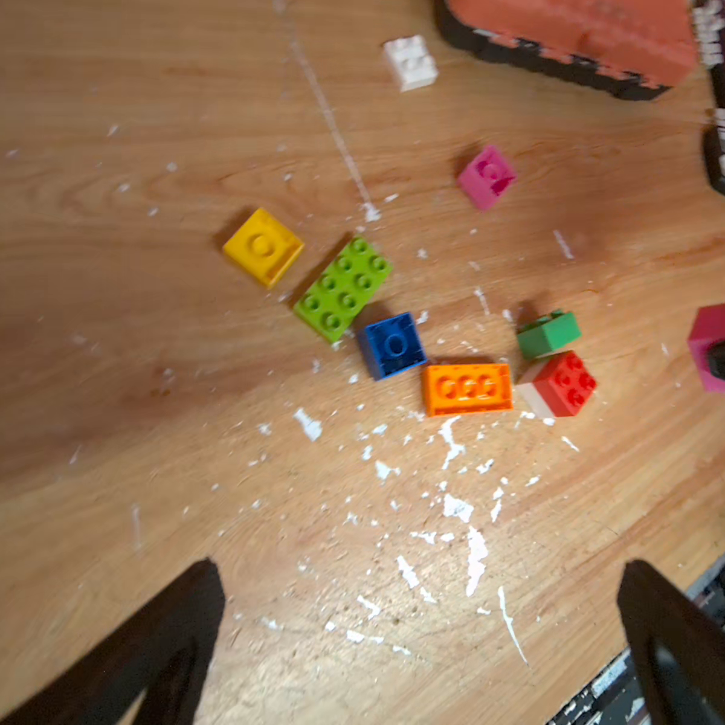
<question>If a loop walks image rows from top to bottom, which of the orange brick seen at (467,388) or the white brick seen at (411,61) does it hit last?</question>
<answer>the orange brick</answer>
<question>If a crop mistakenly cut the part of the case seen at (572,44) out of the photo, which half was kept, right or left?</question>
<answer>left</answer>
